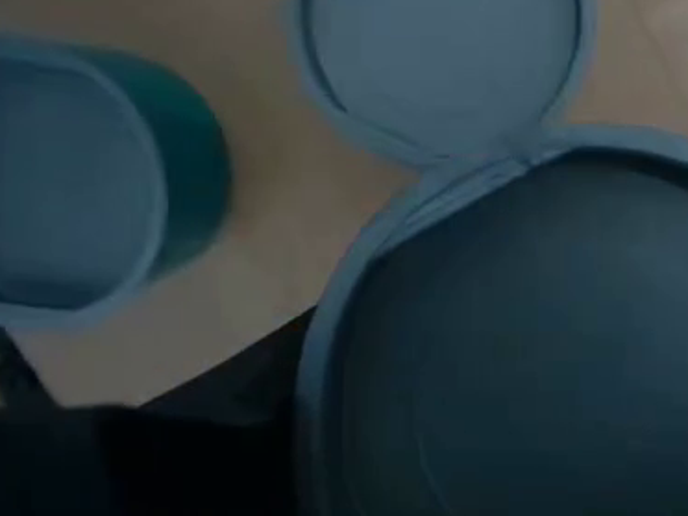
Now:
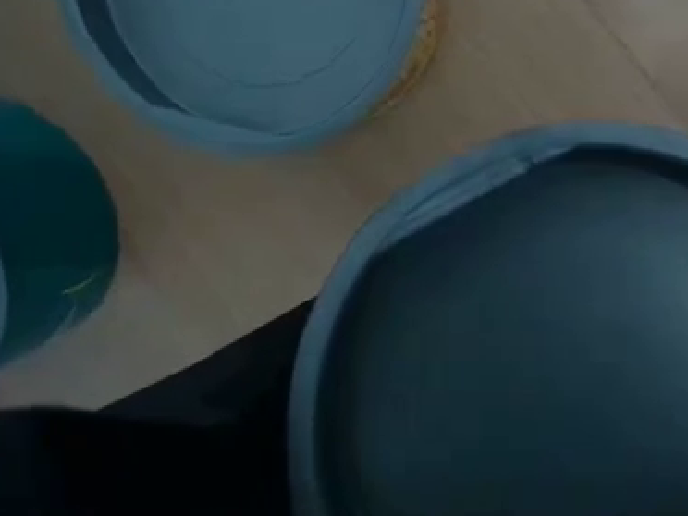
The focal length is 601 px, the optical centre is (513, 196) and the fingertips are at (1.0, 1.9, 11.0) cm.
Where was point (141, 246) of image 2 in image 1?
[252, 212]
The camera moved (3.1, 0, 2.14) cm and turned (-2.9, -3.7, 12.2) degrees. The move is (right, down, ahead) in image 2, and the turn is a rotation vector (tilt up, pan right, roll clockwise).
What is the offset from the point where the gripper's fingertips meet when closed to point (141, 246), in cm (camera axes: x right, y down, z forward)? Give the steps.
Match in image 1: (252, 212)
Lens distortion: small
With the camera's turn undone = (252, 212) rotated by (2.9, 3.7, -12.2) degrees = (303, 231)
Parallax in x = 303 − 141 = 162 px
Pixels from centre = 303 − 513 = -210 px
Depth = (focal length × move right − pixels from centre × move ahead) ÷ parallax = (601 × 3.1 − (-210) × 2.14) ÷ 162 = (1863.1 − (-449.4)) ÷ 162 = 2312.5 ÷ 162 = 14.3 cm
Right of the camera = (x − centre x) × depth ÷ focal length = (141 − 513) × 14.3 ÷ 601 = -8.9 cm
Down from the camera = (y − centre y) × depth ÷ focal length = (246 − 196) × 14.3 ÷ 601 = 1.2 cm
From the fingertips = (right, down, depth) − fingertips = (-8.9, 1.2, 14.3) − (1.0, 1.9, 11.0) = (-9.9, -0.7, 3.3) cm
Between the fingers? no
